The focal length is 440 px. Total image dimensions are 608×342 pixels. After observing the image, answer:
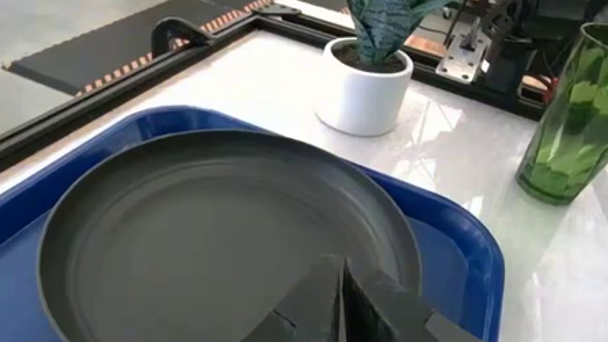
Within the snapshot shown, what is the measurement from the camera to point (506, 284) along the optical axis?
14.20 inches

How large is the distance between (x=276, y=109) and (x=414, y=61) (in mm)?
283

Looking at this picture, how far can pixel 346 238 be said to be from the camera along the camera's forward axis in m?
0.356

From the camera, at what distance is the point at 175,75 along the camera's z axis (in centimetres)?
55.0

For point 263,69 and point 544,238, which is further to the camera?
point 263,69

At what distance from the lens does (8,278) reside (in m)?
0.294

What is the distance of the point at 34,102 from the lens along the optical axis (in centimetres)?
204.4

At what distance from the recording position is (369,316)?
0.076 metres

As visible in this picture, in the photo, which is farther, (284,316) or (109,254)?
(109,254)

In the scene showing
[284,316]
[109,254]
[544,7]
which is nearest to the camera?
[284,316]

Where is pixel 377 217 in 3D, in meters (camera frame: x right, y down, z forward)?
(0.060, 0.039, 0.359)

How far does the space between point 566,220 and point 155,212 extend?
39.6 centimetres

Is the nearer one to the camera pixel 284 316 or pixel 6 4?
pixel 284 316

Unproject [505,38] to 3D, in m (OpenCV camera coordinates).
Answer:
(0.252, -0.165, 0.559)

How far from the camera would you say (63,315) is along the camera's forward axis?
0.799 feet

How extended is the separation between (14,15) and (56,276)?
123.67 inches

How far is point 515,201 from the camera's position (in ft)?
1.489

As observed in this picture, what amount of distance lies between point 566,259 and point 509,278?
7.3 centimetres

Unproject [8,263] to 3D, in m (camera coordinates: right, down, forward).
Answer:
(-0.208, 0.065, 0.302)

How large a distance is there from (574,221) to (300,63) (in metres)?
0.396

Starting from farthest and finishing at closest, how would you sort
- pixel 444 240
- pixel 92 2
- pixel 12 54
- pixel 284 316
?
1. pixel 92 2
2. pixel 12 54
3. pixel 444 240
4. pixel 284 316

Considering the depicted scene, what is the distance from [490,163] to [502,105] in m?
0.153

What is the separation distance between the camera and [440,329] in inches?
2.61
